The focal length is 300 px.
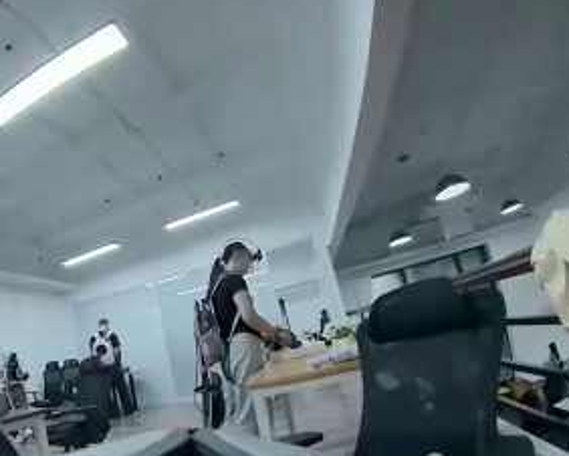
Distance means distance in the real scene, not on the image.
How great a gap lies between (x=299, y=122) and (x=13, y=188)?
13.963 ft

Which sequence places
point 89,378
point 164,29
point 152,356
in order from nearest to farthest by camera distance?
point 89,378
point 164,29
point 152,356

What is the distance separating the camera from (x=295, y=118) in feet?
14.142

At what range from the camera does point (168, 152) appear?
4.139 metres

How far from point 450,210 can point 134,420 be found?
7130mm

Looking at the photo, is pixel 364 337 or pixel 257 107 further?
pixel 257 107

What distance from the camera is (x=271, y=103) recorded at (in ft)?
12.939

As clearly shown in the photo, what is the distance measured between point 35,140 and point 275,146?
3.389 m

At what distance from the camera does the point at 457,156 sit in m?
5.238

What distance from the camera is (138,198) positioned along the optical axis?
193.30 inches

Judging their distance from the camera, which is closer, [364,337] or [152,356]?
[364,337]

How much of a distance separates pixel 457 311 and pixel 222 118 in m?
3.708

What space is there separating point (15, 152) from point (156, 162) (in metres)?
1.970

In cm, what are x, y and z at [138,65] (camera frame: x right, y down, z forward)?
(-135.4, -169.2, 270.7)

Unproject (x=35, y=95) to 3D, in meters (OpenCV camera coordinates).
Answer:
(-1.598, -0.991, 1.582)

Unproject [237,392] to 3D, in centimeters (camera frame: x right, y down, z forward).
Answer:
(-24.1, 95.6, 160.6)

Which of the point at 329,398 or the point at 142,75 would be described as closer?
the point at 142,75

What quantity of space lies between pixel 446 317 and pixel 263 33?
10.100 ft

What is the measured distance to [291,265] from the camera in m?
5.465

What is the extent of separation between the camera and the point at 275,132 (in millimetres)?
4508

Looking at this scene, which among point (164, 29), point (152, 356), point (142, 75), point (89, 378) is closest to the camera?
point (89, 378)

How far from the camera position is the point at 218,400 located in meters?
1.547

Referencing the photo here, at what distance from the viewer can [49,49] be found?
2.061 meters
